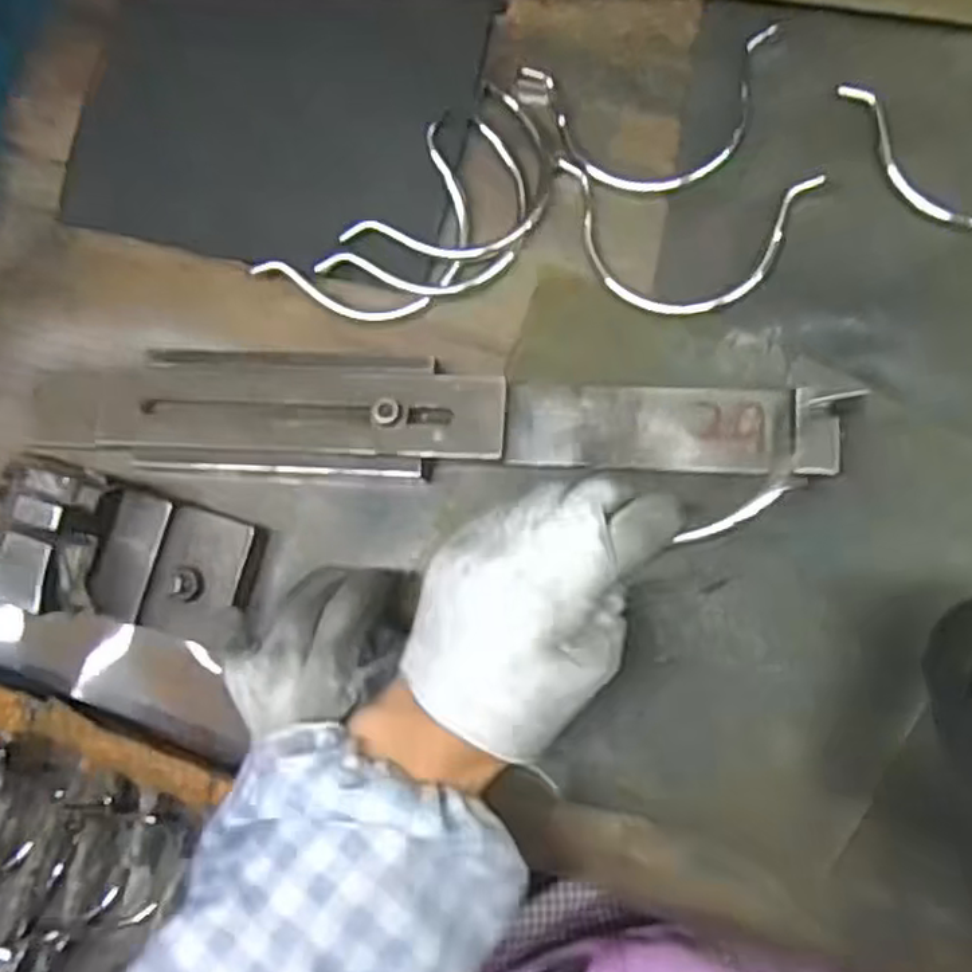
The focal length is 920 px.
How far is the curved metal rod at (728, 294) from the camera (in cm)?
44.0
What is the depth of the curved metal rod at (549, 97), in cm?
45.1
